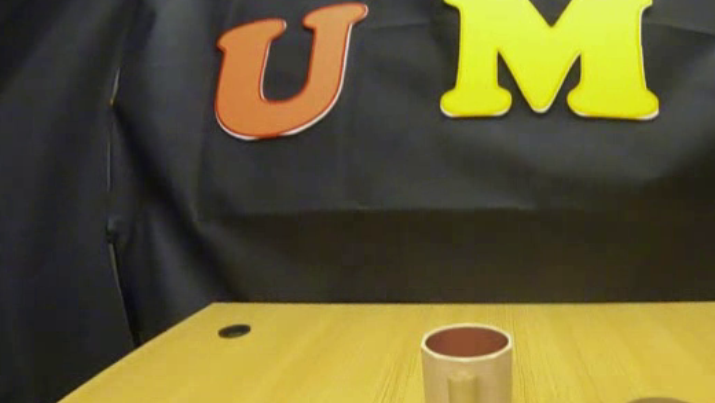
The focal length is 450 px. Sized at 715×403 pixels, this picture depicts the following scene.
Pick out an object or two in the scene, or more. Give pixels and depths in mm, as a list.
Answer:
- beige ceramic mug (468, 385): 256 mm

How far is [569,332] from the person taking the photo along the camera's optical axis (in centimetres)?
49.0

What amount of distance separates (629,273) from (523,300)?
0.583 ft

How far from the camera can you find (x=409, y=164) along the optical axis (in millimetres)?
670

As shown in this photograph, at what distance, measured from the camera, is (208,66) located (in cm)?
78.8

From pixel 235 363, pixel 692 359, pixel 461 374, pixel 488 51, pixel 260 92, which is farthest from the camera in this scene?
pixel 260 92

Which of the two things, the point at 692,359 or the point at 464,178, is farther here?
the point at 464,178

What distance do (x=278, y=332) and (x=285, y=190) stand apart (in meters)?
0.256

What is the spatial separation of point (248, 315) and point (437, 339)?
0.452 m

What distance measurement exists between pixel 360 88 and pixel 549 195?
35.4cm

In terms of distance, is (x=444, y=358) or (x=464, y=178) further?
(x=464, y=178)

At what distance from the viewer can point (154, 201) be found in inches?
31.53

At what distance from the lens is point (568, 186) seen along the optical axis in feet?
1.950

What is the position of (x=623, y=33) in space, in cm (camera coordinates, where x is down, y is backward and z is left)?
(-33.8, -57.3, -37.8)

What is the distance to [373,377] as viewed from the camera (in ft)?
1.435

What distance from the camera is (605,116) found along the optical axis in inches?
22.89

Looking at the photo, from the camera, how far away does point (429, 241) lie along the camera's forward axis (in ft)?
2.161

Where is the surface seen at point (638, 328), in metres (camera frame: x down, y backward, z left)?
(0.182, -0.474, -0.372)
